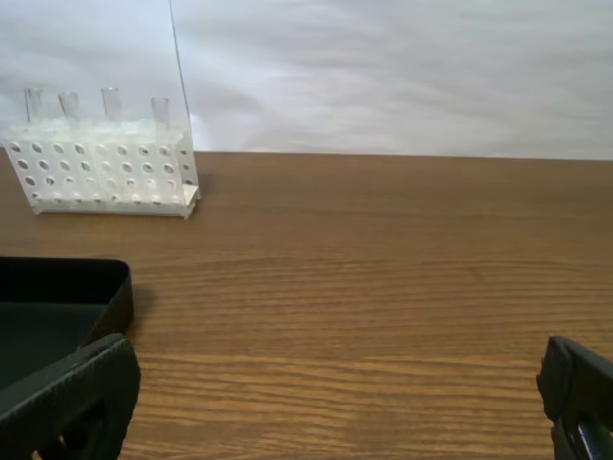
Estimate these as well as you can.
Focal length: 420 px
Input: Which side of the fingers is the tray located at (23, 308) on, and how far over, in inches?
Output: 10.5 inches left
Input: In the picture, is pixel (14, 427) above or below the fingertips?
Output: below
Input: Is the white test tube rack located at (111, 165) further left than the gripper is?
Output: yes
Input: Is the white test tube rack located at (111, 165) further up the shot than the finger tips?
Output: yes
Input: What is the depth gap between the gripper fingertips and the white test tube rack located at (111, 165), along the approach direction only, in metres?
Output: roughly 0.317 metres
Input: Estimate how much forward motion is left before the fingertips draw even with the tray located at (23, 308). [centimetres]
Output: roughly 16.1 centimetres
